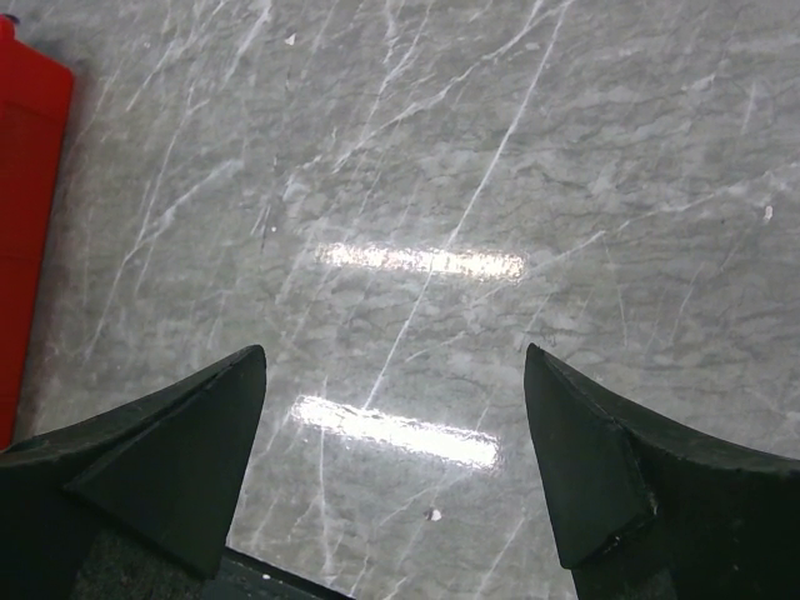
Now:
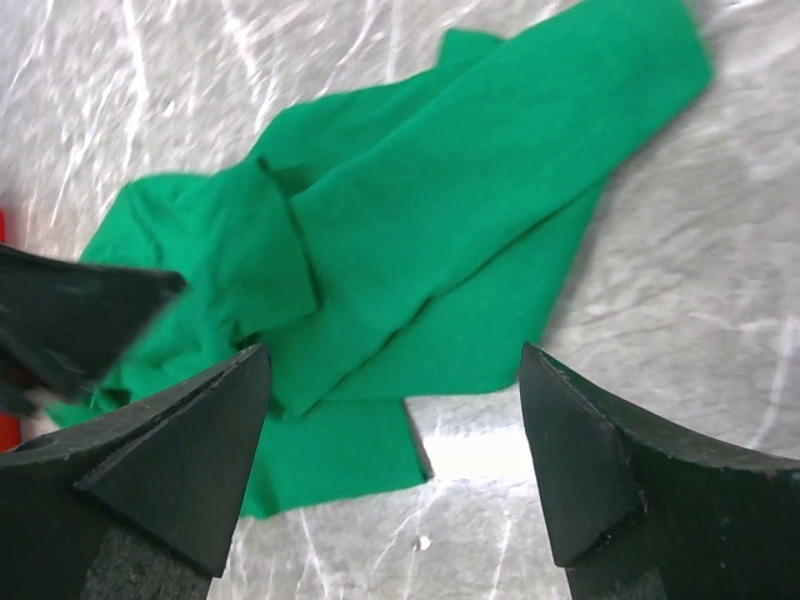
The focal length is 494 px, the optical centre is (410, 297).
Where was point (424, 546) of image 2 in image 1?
[435, 518]
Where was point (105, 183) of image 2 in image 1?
[200, 87]
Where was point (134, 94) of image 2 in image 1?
[258, 10]
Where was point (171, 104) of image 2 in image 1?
[295, 35]
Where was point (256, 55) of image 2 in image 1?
[401, 19]
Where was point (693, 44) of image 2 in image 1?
out of view
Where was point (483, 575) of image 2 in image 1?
[483, 557]
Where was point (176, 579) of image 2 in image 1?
on the gripper
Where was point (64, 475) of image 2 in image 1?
on the gripper
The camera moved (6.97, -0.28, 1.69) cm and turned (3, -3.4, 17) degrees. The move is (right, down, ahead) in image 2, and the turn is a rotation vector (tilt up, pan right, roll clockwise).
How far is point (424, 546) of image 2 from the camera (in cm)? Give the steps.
Same point in image 1: (435, 518)
Lens distortion: small
With the camera's turn undone = (435, 518) rotated by (-3, 3.4, -17) degrees = (535, 529)
Shift in x = 535 - 424 = 111 px
Pixels from centre = 535 - 410 = 125 px
Depth = (focal length × move right - pixels from centre × move ahead) / shift = (494 × 6.97 - 125 × 1.69) / 111 = (3443.18 - 211.25) / 111 = 3231.93 / 111 = 29.1 cm
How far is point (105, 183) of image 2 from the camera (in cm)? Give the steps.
Same point in image 1: (200, 87)
Lens distortion: small
With the camera's turn undone = (200, 87) rotated by (-3, 3.4, -17) degrees = (191, 184)
Shift in x = 191 - 105 = 86 px
Pixels from centre = 191 - 410 = -219 px
Depth = (focal length × move right - pixels from centre × move ahead) / shift = (494 × 6.97 - (-219) × 1.69) / 86 = (3443.18 - (-370.11)) / 86 = 3813.29 / 86 = 44.3 cm
